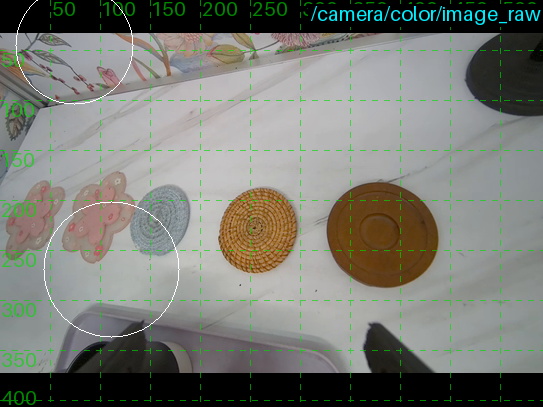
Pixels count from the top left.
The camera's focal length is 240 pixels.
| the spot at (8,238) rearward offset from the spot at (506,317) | 22 centimeters |
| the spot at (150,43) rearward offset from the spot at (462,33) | 12 centimeters |
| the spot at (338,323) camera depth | 26 centimeters |
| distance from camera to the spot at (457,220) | 27 centimeters |
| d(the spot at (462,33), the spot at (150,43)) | 51 centimeters |
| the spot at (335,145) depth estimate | 34 centimeters |
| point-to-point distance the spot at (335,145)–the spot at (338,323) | 21 centimeters |
